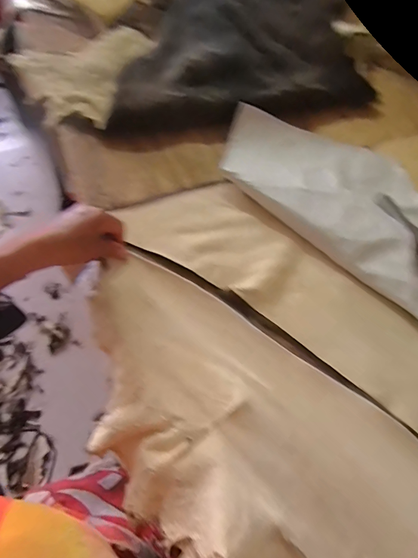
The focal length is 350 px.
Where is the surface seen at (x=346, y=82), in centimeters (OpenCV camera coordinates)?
(24.5, -35.1, 62.1)

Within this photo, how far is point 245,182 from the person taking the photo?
49.6 centimetres

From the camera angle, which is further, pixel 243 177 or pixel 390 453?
pixel 243 177

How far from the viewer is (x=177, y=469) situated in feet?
1.099

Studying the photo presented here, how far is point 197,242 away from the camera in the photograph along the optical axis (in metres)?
0.471

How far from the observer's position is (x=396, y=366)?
1.330 feet

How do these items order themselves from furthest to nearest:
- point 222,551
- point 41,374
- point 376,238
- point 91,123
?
1. point 41,374
2. point 91,123
3. point 376,238
4. point 222,551

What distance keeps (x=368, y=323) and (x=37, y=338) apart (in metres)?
1.163

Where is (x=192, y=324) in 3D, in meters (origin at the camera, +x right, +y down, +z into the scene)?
(-0.020, 0.053, 0.413)

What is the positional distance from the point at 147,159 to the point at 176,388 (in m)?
0.358

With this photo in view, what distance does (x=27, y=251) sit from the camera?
358 mm

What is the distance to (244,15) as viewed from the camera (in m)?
0.609

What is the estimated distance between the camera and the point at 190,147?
0.569m

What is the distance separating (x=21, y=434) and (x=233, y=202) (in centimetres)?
105.4

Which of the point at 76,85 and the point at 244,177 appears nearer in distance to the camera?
the point at 244,177

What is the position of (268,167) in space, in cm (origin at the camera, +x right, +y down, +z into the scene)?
(8.9, -16.7, 52.2)

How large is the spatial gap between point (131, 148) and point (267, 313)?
339 millimetres

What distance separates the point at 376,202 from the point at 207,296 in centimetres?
29.9

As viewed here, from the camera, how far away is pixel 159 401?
0.365 meters

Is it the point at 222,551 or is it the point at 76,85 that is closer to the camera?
the point at 222,551

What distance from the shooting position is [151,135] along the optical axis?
562mm

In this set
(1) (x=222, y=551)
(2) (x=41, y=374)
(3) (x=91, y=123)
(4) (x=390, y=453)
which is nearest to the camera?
(1) (x=222, y=551)

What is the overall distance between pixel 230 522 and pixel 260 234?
1.080ft
